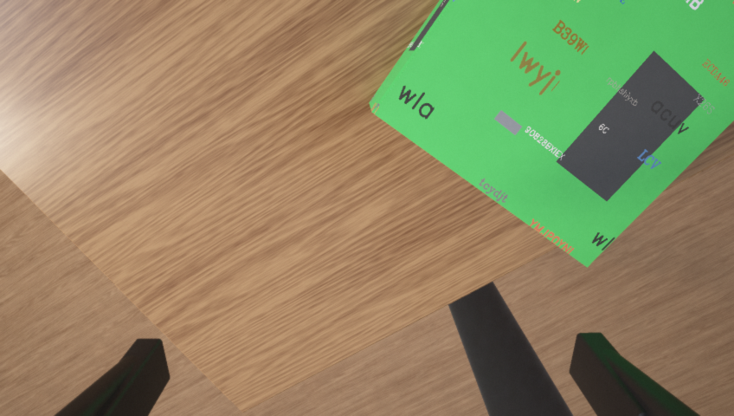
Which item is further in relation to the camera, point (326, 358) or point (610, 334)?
point (610, 334)

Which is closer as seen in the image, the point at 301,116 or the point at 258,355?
the point at 301,116

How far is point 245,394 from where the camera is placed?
0.256 m

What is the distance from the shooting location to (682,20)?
0.155 meters

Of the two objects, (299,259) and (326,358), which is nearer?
(299,259)

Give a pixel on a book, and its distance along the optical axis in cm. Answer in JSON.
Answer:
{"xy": [566, 104], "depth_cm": 16.5}

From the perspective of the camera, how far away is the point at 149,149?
0.200 meters

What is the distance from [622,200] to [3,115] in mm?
287

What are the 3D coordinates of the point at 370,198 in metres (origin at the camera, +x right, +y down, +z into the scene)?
(0.002, -0.005, 0.212)

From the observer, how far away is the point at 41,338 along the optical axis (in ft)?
4.221

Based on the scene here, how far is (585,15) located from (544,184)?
0.067 metres

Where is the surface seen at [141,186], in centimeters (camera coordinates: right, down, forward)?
(-11.4, -1.1, 20.6)

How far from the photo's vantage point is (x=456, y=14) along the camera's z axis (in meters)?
0.152

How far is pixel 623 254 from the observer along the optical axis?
1.238m

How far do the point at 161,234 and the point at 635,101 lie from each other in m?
0.230

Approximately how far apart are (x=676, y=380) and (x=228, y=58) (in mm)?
1811

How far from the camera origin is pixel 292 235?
0.218 m

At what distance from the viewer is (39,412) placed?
1.393 meters
